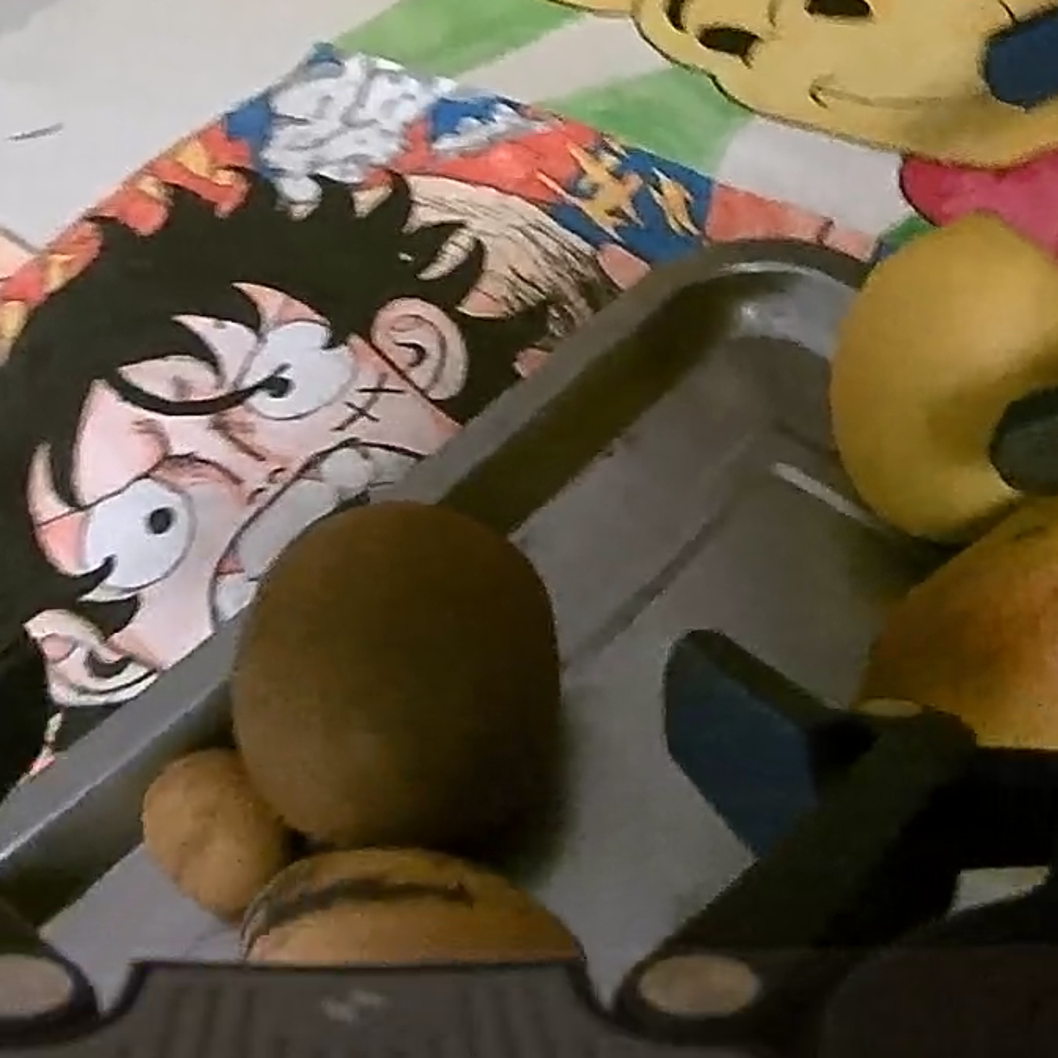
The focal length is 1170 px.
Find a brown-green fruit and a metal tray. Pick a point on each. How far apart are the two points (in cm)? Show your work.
Brown-green fruit: at (402, 676), depth: about 18.2 cm
Metal tray: at (663, 469), depth: about 24.7 cm
Difference across the image: about 6.5 cm
Depth difference = 24.7 - 18.2 = 6.5 cm
Total distance = sqrt(difference across the image^2 + depth difference^2) = sqrt(6.5^2 + 6.5^2) = 9.2 cm
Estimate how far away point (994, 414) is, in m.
0.183
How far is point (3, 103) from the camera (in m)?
0.422
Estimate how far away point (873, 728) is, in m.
0.104
